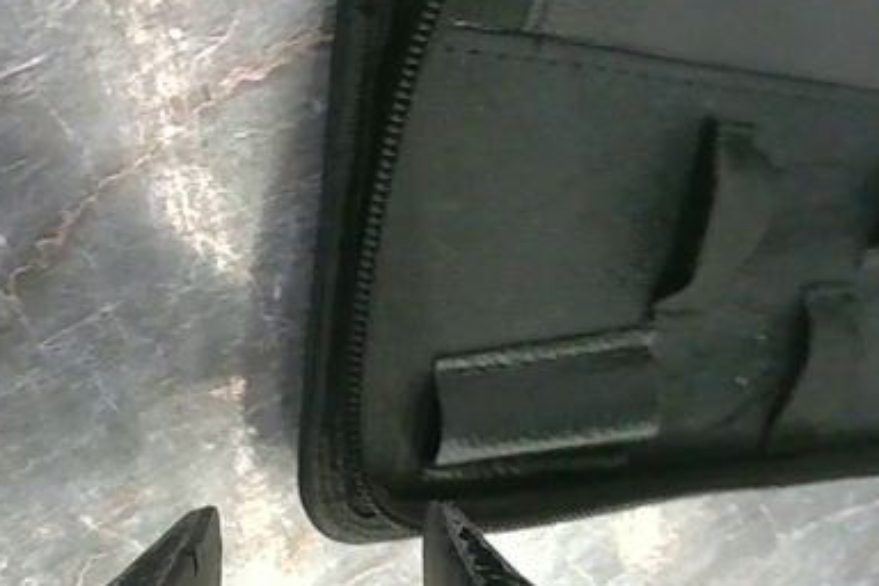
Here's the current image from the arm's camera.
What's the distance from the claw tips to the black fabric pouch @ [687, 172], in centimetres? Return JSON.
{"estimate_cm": 10}

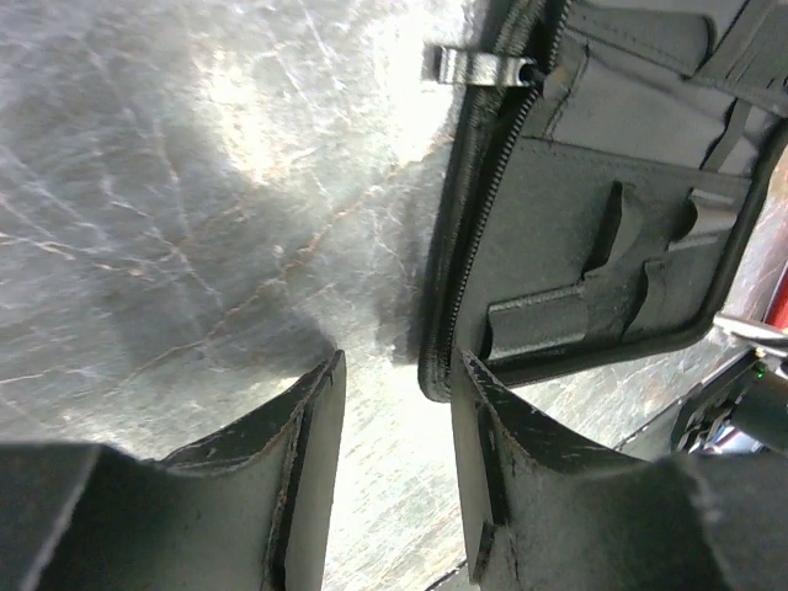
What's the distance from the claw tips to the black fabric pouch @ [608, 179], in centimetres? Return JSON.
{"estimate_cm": 10}

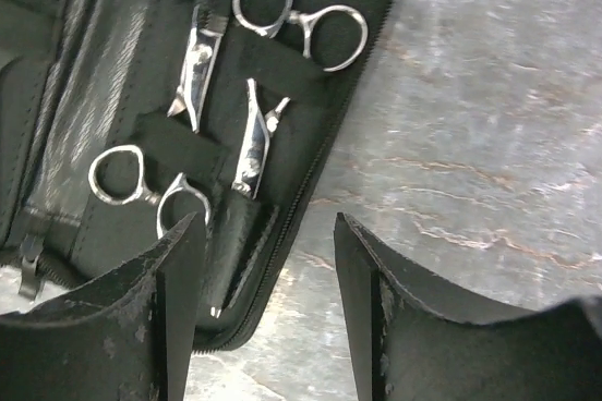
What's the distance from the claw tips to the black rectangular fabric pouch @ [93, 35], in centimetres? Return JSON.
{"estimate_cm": 11}

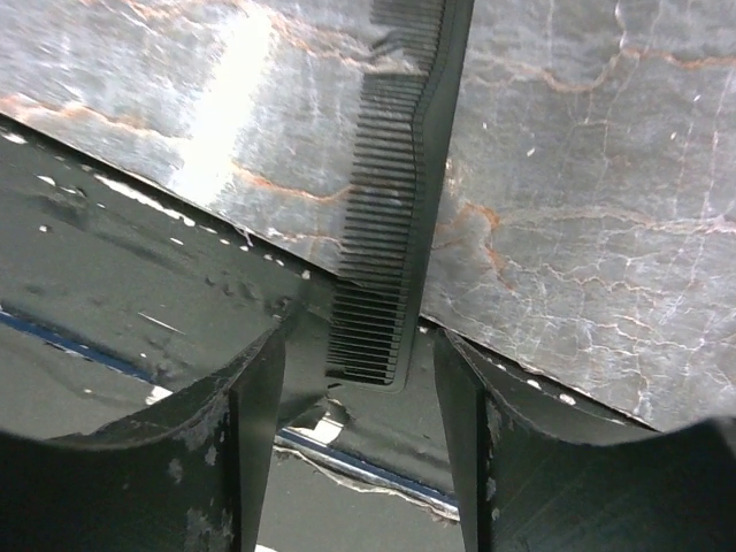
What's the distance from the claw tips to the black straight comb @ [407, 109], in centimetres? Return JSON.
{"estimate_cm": 7}

